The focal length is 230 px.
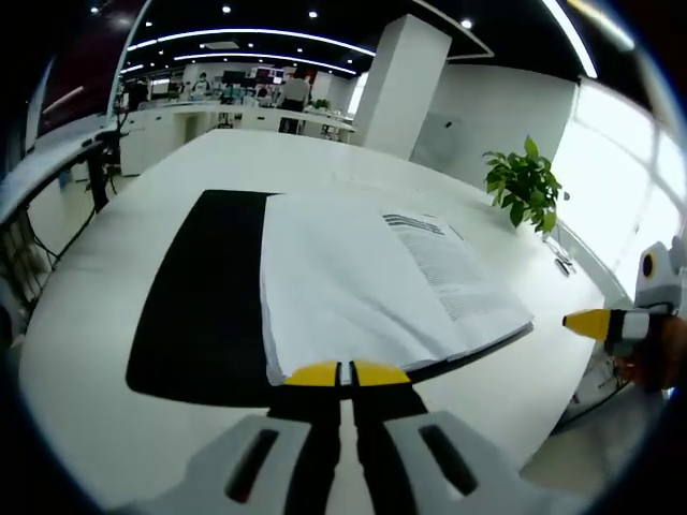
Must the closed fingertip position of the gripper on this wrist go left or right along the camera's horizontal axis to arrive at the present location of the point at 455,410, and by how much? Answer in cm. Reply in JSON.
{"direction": "right", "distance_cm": 9.0}

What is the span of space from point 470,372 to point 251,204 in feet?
1.161

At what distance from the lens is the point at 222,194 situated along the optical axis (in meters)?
0.313

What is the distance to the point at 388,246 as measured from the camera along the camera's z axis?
0.299m

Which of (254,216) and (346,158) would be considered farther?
(346,158)

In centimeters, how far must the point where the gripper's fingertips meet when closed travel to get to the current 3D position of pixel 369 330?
7.3

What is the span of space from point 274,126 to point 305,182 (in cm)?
192.8

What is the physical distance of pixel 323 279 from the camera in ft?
0.737

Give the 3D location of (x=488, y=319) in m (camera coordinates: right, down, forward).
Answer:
(0.173, 0.075, 0.227)

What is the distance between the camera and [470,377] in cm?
17.4

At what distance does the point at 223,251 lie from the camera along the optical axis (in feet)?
0.715

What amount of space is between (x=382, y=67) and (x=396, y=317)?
10.162 feet

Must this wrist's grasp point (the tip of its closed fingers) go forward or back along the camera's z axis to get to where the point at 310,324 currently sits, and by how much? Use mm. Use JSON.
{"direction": "forward", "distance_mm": 63}

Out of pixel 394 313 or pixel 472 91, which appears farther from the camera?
pixel 472 91

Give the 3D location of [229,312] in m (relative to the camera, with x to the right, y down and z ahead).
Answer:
(-0.097, 0.046, 0.166)

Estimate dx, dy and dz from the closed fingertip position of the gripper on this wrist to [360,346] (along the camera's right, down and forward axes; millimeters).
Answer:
(8, 13, 58)

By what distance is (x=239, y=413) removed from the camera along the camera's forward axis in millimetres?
108

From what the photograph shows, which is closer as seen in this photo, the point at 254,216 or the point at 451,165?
the point at 254,216

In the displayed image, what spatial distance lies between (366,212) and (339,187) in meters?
0.126

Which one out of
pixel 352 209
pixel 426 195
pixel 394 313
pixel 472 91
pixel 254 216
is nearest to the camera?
pixel 394 313

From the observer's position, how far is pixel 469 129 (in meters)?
2.480

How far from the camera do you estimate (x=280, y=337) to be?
0.530 ft

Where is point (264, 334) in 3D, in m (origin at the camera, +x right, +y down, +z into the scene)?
(-0.063, 0.060, 0.160)

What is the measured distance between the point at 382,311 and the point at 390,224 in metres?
0.181

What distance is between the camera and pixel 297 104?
11.456ft

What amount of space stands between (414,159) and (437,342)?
3.864 meters

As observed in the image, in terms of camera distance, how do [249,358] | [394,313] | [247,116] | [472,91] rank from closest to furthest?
[249,358] → [394,313] → [247,116] → [472,91]
